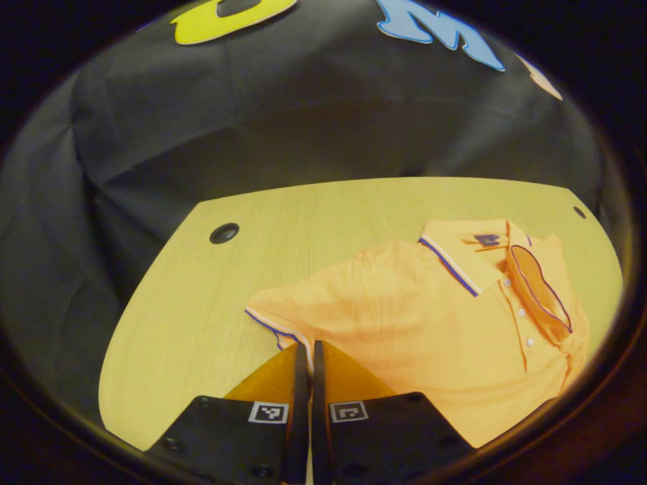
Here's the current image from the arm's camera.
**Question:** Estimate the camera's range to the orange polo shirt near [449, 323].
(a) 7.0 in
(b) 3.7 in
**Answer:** (a)

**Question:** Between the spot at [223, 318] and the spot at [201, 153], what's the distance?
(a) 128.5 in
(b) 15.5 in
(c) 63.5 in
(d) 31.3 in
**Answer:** (b)

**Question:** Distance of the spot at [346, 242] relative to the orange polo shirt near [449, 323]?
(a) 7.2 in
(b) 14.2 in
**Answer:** (a)

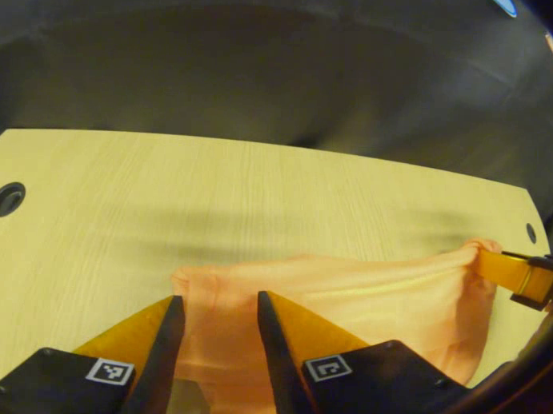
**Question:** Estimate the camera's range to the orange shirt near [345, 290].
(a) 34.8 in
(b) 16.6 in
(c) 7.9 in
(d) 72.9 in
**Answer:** (c)

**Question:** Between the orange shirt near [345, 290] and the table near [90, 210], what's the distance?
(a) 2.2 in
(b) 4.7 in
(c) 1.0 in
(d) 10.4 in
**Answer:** (d)

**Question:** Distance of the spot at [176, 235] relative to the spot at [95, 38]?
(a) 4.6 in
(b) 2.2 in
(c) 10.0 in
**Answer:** (c)

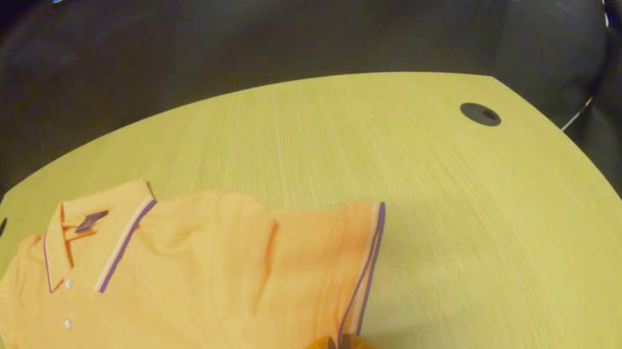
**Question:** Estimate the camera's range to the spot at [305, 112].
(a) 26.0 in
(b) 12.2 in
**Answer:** (b)

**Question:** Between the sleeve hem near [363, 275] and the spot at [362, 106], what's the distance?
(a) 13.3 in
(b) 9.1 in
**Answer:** (b)

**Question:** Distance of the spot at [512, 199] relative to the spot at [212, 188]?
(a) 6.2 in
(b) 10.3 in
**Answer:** (b)

